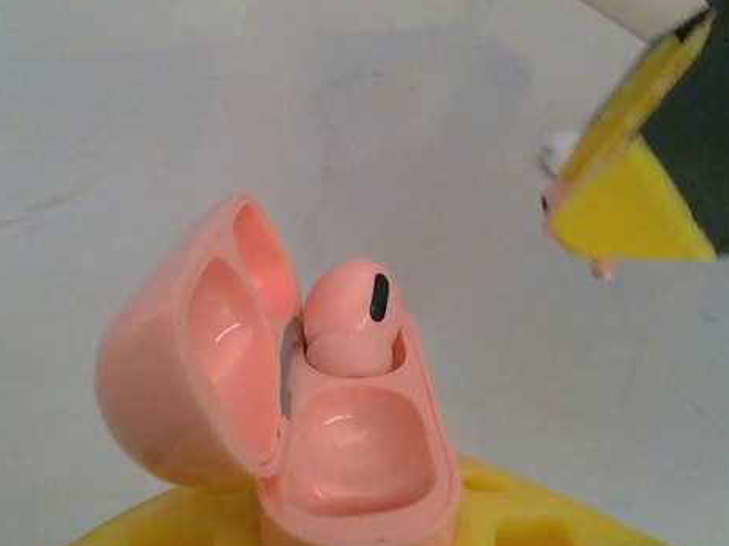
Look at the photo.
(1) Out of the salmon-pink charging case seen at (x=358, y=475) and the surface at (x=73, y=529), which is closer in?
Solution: the salmon-pink charging case seen at (x=358, y=475)
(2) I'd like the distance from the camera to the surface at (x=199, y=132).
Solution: 317 mm
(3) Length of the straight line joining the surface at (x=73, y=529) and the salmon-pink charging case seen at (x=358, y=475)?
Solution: 139 mm
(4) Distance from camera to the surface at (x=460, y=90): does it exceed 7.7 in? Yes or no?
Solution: yes
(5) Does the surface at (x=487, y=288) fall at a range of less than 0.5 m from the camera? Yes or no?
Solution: yes
